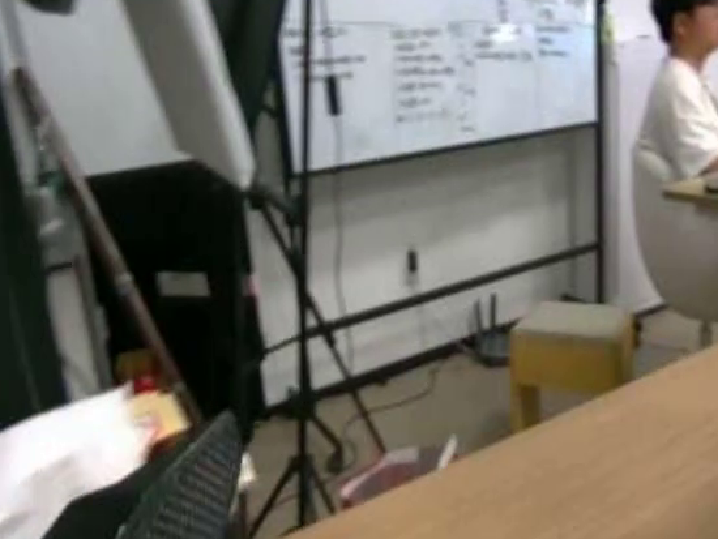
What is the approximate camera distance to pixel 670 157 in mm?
1962

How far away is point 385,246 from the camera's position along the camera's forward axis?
2774 millimetres

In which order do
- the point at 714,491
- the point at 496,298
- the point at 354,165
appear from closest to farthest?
the point at 714,491
the point at 354,165
the point at 496,298

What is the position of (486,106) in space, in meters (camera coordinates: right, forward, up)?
(0.532, 2.635, 0.502)

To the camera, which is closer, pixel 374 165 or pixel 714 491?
pixel 714 491

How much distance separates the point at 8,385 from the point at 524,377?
1668 millimetres

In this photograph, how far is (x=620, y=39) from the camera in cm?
294.8

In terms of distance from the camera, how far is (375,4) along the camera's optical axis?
7.793 ft

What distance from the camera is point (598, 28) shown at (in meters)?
2.813

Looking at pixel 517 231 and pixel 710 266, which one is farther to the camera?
pixel 517 231

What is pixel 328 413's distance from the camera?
102.81 inches

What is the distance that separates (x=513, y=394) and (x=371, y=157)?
2.841 feet

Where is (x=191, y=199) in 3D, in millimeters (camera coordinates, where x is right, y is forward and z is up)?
(-593, 2424, 183)

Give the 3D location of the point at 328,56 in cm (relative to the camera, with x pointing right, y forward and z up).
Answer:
(-9.6, 231.2, 55.0)

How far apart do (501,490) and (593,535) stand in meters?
0.097

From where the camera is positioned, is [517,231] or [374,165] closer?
[374,165]

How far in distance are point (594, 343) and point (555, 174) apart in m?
1.395

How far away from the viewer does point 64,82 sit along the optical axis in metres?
2.419

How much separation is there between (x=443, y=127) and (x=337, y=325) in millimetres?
745

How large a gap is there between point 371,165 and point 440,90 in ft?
1.200

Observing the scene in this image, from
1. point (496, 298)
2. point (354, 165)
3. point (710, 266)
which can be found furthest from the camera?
point (496, 298)

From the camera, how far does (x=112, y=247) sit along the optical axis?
2232 mm

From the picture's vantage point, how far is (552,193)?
10.235 feet
